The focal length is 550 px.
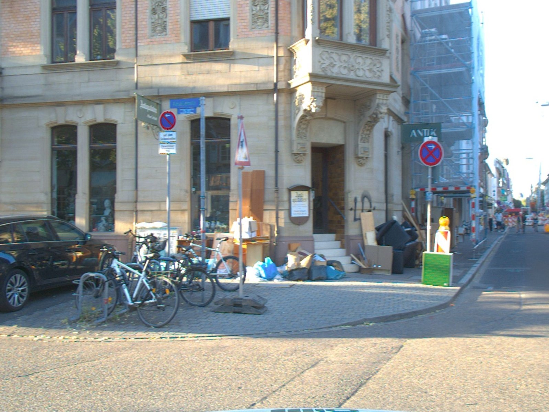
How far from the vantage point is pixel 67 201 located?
55.5 feet

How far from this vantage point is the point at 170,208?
14.6m

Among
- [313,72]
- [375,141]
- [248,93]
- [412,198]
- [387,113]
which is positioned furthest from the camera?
[412,198]

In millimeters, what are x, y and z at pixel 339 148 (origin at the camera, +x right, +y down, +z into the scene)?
(1805, -1507, 15245)

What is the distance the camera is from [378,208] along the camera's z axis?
15.5m

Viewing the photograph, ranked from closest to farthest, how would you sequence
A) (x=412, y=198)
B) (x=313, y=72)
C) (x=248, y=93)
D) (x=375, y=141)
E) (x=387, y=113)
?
(x=313, y=72) → (x=248, y=93) → (x=375, y=141) → (x=387, y=113) → (x=412, y=198)

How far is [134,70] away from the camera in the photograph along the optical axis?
49.6ft

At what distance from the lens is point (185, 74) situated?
14595 millimetres

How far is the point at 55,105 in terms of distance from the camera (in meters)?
15.5

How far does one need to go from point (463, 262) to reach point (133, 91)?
11397 mm

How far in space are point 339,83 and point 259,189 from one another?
124 inches

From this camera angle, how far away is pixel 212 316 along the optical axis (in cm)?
847

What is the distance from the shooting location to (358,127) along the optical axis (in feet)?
48.5

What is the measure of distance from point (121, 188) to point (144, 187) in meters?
0.75

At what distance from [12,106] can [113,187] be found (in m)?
3.49

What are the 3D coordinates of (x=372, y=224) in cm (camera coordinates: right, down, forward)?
(265, 46, 1494)

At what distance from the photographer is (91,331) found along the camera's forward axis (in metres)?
7.73

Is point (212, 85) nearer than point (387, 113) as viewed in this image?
Yes

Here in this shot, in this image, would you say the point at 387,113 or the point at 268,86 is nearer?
the point at 268,86

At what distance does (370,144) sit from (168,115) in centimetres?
565

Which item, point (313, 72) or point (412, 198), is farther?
point (412, 198)

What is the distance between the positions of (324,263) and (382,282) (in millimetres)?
1583

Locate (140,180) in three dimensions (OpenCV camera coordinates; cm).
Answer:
(-356, -66, 1486)
